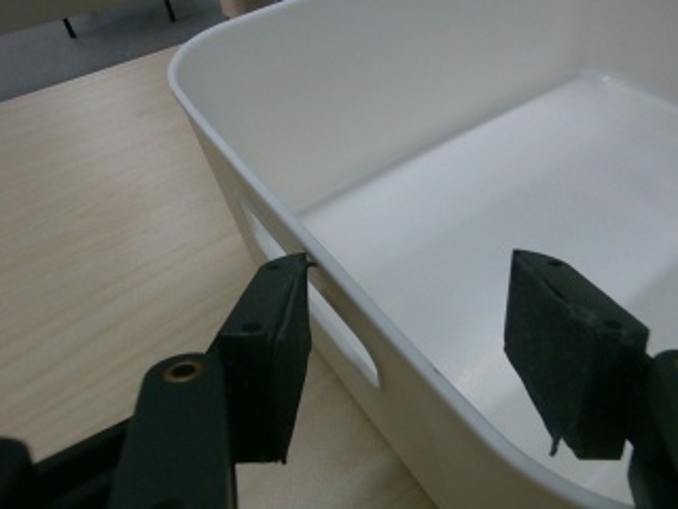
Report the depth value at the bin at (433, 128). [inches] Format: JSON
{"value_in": 10.1}
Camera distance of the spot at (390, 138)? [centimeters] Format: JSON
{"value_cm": 24.4}
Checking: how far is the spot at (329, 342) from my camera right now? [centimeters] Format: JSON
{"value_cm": 14.2}
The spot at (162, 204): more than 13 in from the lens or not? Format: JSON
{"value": false}
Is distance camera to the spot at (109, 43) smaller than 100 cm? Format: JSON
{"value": false}
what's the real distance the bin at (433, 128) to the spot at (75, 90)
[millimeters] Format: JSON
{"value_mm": 260}
